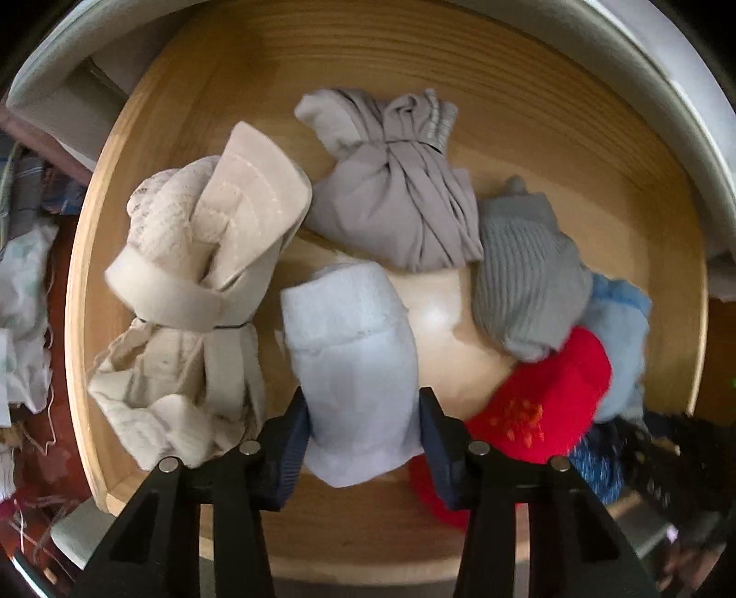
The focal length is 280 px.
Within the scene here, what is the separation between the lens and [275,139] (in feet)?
0.478

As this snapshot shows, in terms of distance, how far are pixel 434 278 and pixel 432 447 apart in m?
0.095

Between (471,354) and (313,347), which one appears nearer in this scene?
(313,347)

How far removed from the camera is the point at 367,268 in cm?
10.6

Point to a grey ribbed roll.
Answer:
(525, 275)

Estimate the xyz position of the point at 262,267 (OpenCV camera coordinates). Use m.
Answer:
(-0.041, -0.020, 0.109)

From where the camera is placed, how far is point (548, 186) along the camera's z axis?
15.5 centimetres

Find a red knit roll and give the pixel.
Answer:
[543,405]

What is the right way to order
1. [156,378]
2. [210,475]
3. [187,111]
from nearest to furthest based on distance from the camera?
[210,475], [156,378], [187,111]

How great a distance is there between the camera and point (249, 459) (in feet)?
0.228

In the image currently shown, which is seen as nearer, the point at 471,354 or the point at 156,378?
the point at 156,378

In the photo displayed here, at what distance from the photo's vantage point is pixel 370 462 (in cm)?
10.1

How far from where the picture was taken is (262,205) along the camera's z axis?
104 millimetres

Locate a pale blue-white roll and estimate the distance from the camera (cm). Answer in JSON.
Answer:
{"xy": [349, 359], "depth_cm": 9.7}

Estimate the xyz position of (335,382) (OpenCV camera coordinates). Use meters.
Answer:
(-0.010, 0.023, 0.097)

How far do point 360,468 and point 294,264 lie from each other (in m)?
0.108

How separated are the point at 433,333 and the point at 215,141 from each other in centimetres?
18.6

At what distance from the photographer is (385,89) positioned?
0.147m

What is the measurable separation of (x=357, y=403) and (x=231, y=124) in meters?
0.187

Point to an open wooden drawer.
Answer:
(460, 69)

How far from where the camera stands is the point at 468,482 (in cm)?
6.5
